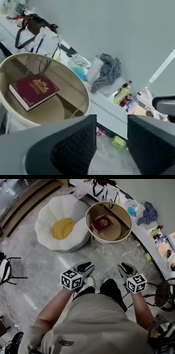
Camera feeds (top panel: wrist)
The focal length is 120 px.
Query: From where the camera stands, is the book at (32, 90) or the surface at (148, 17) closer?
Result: the book at (32, 90)
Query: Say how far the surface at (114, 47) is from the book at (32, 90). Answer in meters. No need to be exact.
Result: around 0.81 meters
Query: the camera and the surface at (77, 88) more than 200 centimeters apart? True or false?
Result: false
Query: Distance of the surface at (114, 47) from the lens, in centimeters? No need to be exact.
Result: around 109 centimeters
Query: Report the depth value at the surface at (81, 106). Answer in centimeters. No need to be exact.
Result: around 96 centimeters
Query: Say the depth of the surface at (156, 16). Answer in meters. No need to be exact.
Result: around 0.83 meters
